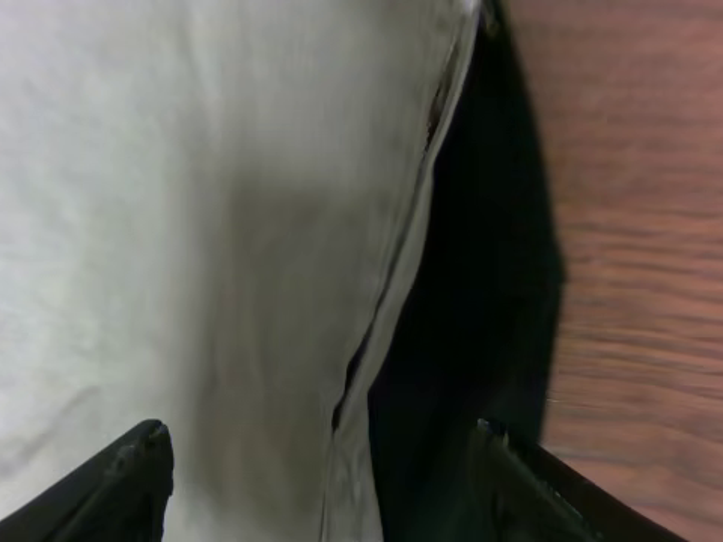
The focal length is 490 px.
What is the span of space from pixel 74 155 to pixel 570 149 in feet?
0.47

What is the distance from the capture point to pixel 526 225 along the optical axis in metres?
0.14

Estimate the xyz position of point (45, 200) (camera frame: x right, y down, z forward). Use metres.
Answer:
(-0.093, -0.021, 0.136)

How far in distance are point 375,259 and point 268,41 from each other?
6.9 cm

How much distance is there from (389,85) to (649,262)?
88 mm

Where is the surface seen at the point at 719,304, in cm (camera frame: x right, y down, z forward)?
(9.8, 0.9, 14.1)

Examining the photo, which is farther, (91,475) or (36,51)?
(36,51)

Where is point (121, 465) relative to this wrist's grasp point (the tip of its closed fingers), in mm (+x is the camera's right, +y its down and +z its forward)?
(-27, -5, -25)

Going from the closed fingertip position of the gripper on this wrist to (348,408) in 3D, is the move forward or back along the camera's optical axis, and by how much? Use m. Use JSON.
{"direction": "forward", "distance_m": 0.041}

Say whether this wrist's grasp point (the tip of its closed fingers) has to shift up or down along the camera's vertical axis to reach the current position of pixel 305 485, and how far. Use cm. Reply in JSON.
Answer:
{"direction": "down", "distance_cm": 2.5}

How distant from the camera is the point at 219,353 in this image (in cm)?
13.4

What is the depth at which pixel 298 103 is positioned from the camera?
138mm

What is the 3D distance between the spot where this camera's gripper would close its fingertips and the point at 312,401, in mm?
40

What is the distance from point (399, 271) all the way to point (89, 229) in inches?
3.56

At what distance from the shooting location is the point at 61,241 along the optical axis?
0.447ft

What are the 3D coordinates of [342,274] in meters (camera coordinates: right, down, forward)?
(-0.006, 0.001, 0.137)

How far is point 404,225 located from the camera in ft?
0.45

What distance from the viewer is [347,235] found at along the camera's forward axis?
0.14m

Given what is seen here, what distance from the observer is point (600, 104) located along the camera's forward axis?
146mm

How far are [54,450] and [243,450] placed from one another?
58 millimetres

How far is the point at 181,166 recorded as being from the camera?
0.14m

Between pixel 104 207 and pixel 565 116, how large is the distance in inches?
5.37

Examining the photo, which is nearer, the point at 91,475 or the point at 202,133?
the point at 91,475

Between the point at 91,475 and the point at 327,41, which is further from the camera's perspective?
the point at 327,41

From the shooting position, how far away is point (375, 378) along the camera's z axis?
0.14 meters
